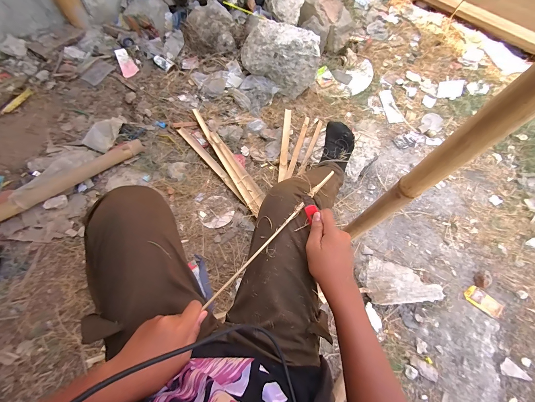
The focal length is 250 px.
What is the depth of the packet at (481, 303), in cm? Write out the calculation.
Endpoints: (466, 289), (501, 314)
True span ≈ 14.4 cm
Span in pixels = √((501 - 466)² + (314 - 289)²) = 43 px
Depth = focal length · true span / span in pixels = 250 · 14.4 / 43 = 83.7 cm
